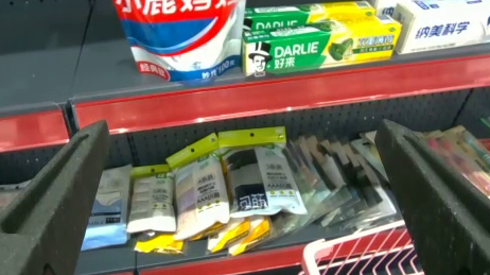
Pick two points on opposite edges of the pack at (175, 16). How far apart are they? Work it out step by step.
True size ≈ 13.1 cm
Opposite edges: (120, 16), (243, 16)
Size in pixels = 243 − 120 = 123 px
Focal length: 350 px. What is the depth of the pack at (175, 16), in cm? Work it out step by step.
Depth = focal length × true size / size in pixels = 350 × 13.1 / 123 = 37.3 cm
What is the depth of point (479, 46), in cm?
45.2
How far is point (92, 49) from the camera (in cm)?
49.3
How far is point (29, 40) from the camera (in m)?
0.523
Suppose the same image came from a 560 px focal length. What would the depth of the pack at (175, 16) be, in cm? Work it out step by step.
Depth = focal length × true size / size in pixels = 560 × 13.1 / 123 = 59.6 cm
